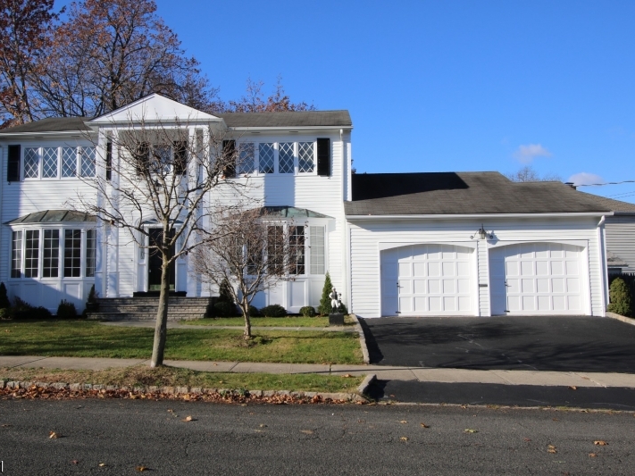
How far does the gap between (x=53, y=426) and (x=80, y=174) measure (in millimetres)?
14302

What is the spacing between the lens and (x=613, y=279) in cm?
1778

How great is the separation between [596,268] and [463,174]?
6218 mm

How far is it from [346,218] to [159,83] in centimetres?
1717

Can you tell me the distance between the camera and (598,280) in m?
17.4

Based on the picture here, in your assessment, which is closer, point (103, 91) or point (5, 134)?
point (5, 134)

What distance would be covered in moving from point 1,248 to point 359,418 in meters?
16.6

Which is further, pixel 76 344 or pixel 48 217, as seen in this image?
pixel 48 217

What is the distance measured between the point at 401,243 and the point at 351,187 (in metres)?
2.81

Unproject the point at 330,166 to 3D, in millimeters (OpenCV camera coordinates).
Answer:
(450, -2416, 19003)

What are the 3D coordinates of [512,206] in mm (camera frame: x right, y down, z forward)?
(6113, -983, 17808)

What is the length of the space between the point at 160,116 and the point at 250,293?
7764mm

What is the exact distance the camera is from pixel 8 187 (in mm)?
19455

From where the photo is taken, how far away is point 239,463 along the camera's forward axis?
5342 mm

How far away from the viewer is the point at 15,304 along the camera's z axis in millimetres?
18321

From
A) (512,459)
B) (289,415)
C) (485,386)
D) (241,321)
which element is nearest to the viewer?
(512,459)

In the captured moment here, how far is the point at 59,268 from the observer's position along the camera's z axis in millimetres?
18591

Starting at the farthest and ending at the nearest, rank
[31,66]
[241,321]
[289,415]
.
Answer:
1. [31,66]
2. [241,321]
3. [289,415]

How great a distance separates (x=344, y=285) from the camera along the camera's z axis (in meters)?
18.2

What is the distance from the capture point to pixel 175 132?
13.7 meters

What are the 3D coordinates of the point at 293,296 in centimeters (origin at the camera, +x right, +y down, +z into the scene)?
(-79, 193, 1833)

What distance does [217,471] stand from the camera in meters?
5.13

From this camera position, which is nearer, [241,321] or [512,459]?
[512,459]
